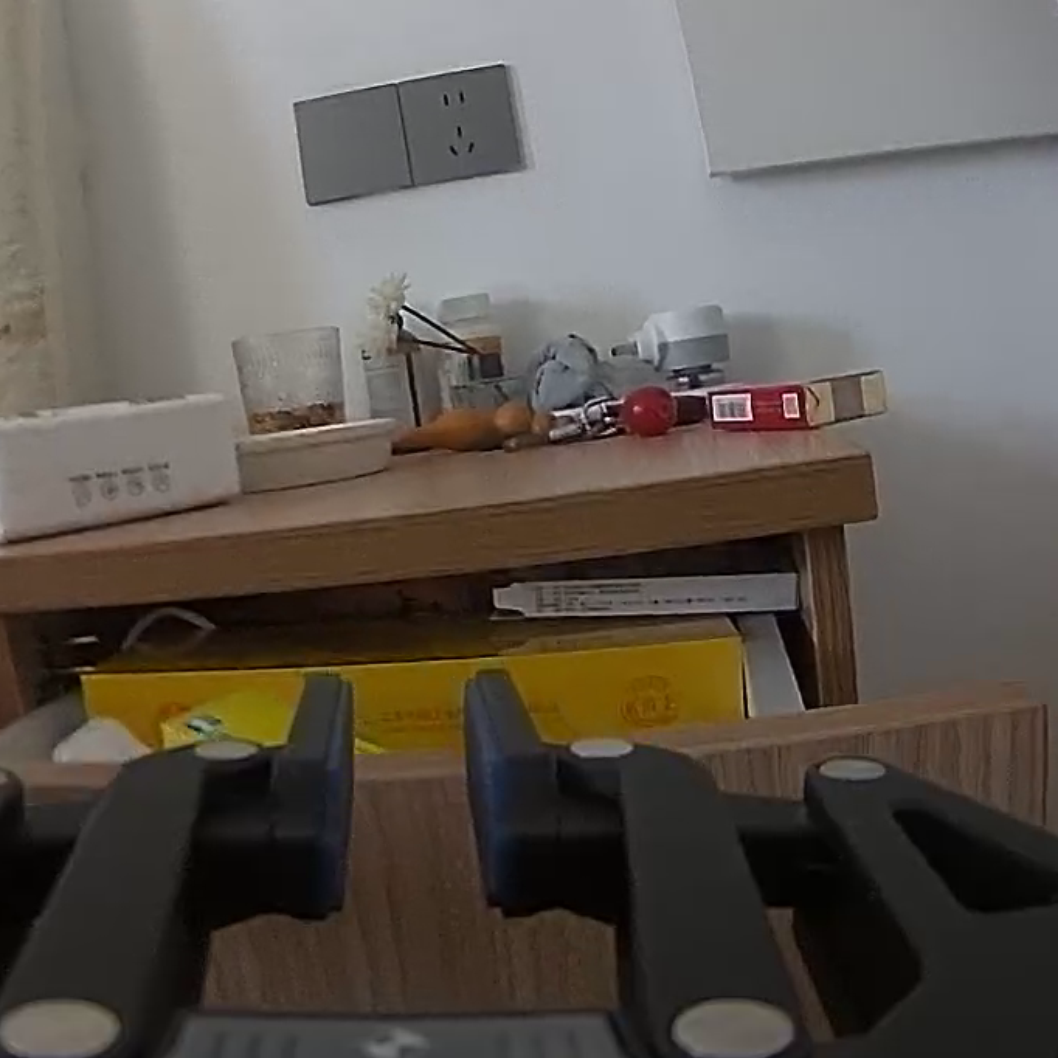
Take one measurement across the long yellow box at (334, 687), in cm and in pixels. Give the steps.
Physical size ~ 27.2 cm
Edges: (84, 695), (742, 676)
Size in pixels = sqrt((742 - 84)**2 + (695 - 676)**2) = 658 px
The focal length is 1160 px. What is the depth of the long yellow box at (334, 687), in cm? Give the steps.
Depth = focal length * physical size / size in pixels = 1160 * 27.2 / 658 = 48.0 cm
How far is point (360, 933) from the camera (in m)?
0.23
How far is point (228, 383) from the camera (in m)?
0.93
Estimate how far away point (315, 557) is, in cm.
44.3
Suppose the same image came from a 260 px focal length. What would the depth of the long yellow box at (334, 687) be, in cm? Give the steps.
Depth = focal length * physical size / size in pixels = 260 * 27.2 / 658 = 10.7 cm
